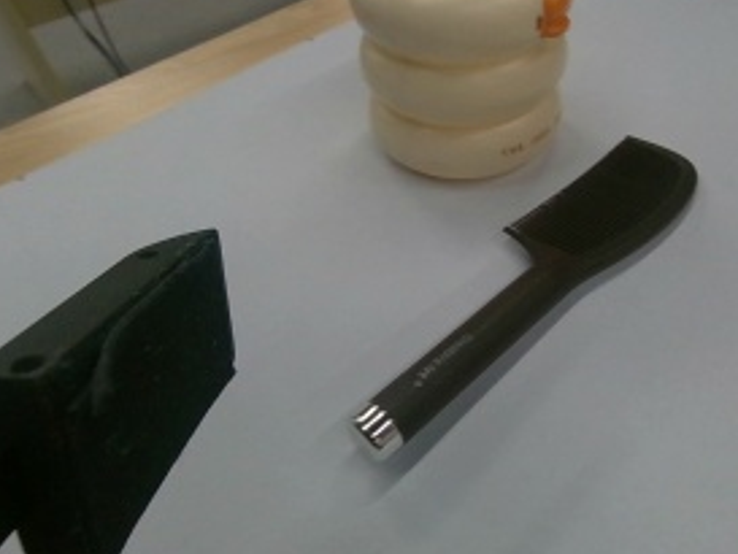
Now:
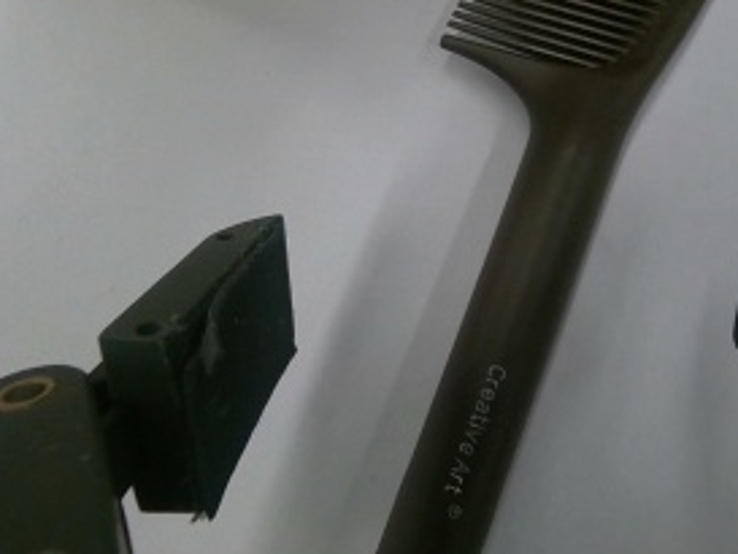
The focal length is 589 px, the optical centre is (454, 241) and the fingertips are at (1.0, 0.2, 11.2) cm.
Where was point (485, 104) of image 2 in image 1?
[513, 260]
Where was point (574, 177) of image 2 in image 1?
[534, 292]
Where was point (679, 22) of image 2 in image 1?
[624, 246]
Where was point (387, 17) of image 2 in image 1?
[488, 216]
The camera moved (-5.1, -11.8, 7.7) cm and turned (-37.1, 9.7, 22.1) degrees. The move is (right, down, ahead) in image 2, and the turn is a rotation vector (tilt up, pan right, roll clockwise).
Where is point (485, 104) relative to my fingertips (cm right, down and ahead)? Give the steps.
Same point in image 1: (513, 260)
Lens distortion: small
With the camera's turn undone = (513, 260) rotated by (37.1, -9.7, -22.1) degrees = (330, -174)
Disparity in y = -174 - 104 = -278 px
Pixels from centre = -174 - 241 = -415 px
Depth = (focal length · move down - pixels from centre · move ahead) / disparity = (589 · (-11.8) - (-415) · 7.7) / (-278) = (-6950.2 - (-3195.5)) / (-278) = -3754.7 / (-278) = 13.5 cm
Right of the camera = (x - centre x) · depth / focal length = (485 - 454) · 13.5 / 589 = 0.7 cm
Down from the camera = (y - centre y) · depth / focal length = (104 - 241) · 13.5 / 589 = -3.1 cm
From the fingertips = (right, down, depth) - fingertips = (0.7, -3.1, 13.5) - (1.0, 0.2, 11.2) = (-0.3, -3.3, 2.3) cm
If I closed now, would that point be between the fingertips? no
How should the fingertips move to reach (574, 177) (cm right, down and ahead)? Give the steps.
Same point in image 1: (534, 292)
Lens distortion: small
With the camera's turn undone = (534, 292) rotated by (37.1, -9.7, -22.1) degrees = (369, -139)
Disparity in y = -139 - 177 = -316 px
Pixels from centre = -139 - 241 = -380 px
Depth = (focal length · move down - pixels from centre · move ahead) / disparity = (589 · (-11.8) - (-380) · 7.7) / (-316) = (-6950.2 - (-2926)) / (-316) = -4024.2 / (-316) = 12.7 cm
Right of the camera = (x - centre x) · depth / focal length = (574 - 454) · 12.7 / 589 = 2.6 cm
Down from the camera = (y - centre y) · depth / focal length = (177 - 241) · 12.7 / 589 = -1.4 cm
From the fingertips = (right, down, depth) - fingertips = (2.6, -1.4, 12.7) - (1.0, 0.2, 11.2) = (1.6, -1.6, 1.5) cm
If I closed now, would that point be between the fingertips? no
